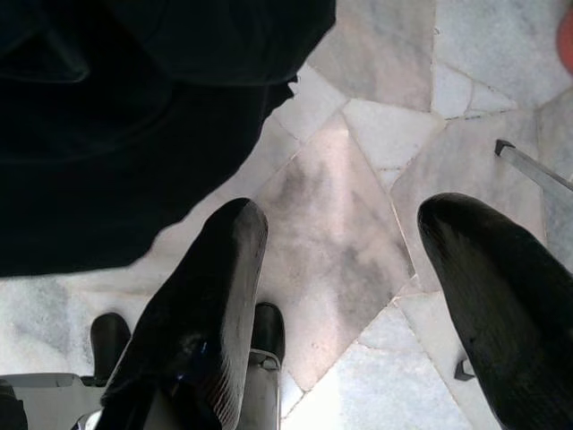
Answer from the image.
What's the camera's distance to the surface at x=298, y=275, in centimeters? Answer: The surface at x=298, y=275 sits about 65.9 centimeters away.
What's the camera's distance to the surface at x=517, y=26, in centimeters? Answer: The surface at x=517, y=26 sits about 71.1 centimeters away.
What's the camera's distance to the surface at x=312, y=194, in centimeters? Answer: The surface at x=312, y=194 sits about 67.6 centimeters away.
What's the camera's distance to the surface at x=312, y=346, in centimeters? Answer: The surface at x=312, y=346 sits about 64.5 centimeters away.
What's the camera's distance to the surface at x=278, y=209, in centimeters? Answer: The surface at x=278, y=209 sits about 67.4 centimeters away.
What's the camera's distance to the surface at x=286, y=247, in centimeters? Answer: The surface at x=286, y=247 sits about 66.5 centimeters away.
